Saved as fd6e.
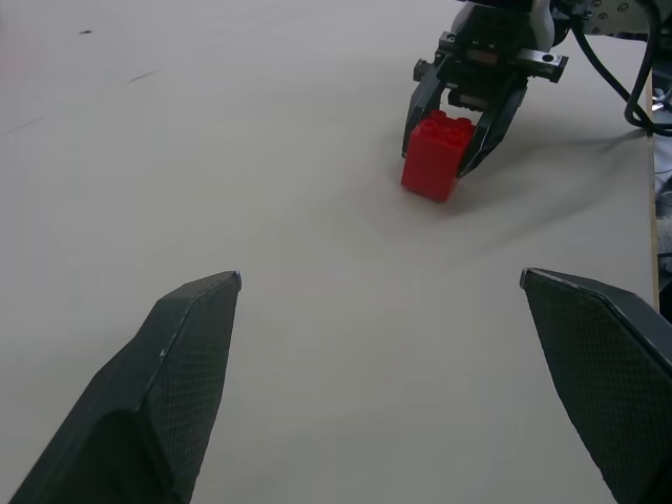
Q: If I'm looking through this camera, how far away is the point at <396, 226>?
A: Around 23.9 cm
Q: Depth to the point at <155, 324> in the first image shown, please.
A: Around 6.8 cm
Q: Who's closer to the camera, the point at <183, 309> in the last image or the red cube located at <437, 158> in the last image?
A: The point at <183, 309> in the last image
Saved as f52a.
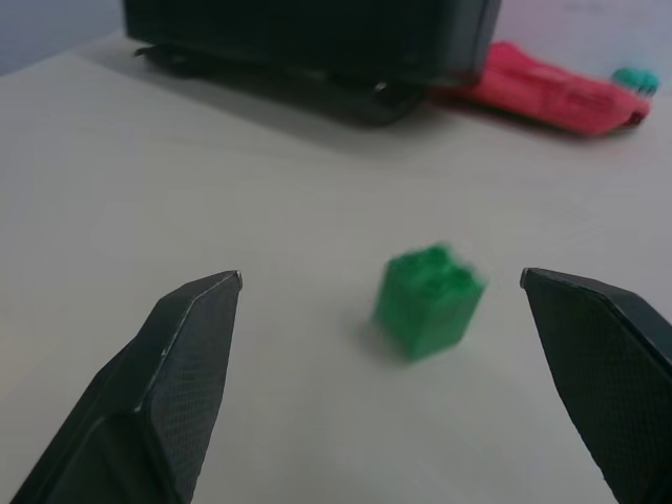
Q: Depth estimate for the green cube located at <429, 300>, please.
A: Around 14.4 cm
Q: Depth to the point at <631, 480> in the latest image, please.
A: Around 6.4 cm
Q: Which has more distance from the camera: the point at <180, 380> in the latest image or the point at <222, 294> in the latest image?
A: The point at <222, 294> in the latest image
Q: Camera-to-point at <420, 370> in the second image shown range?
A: Around 16.0 cm
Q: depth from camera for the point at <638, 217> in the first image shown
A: Around 26.7 cm
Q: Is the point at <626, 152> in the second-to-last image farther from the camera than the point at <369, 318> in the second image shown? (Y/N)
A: Y
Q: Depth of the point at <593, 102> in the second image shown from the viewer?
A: Around 37.9 cm
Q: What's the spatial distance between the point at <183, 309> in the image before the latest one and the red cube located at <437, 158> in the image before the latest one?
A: Around 19.6 cm
